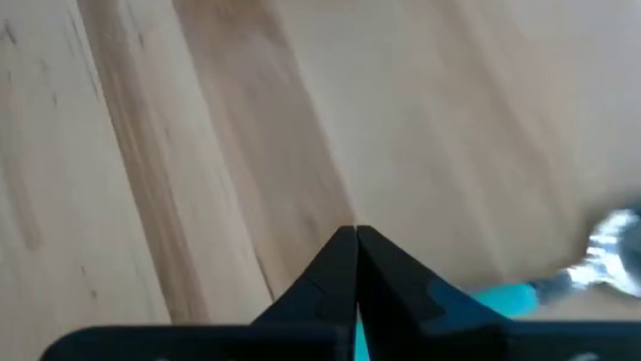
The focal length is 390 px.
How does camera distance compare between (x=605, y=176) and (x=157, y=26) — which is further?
(x=157, y=26)

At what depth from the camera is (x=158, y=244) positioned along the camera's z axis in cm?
17.1

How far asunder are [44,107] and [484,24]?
0.666ft

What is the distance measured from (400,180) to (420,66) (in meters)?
0.049

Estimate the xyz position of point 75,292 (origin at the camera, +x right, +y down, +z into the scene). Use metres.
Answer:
(-0.108, 0.049, 0.174)

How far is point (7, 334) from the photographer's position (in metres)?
0.176

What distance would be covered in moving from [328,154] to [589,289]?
0.372ft

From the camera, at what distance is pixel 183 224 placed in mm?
171

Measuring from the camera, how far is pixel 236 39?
176 mm

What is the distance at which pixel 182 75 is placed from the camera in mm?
177

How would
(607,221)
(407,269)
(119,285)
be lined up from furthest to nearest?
(119,285) → (607,221) → (407,269)

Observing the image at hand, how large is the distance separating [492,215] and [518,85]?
5.4cm

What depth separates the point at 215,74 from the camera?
0.575 feet

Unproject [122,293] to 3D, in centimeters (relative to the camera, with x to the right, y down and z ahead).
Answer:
(-8.6, 4.9, 17.1)

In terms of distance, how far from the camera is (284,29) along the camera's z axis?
173 mm

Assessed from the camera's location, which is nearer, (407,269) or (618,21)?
(407,269)

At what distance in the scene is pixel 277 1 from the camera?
175 mm

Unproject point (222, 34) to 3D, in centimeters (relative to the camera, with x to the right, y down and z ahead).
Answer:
(-4.4, -6.6, 17.7)

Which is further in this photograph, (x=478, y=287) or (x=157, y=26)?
(x=157, y=26)

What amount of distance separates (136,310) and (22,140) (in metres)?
0.098

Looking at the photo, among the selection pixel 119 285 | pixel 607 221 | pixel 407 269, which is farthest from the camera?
pixel 119 285

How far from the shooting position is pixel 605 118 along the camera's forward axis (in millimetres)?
154
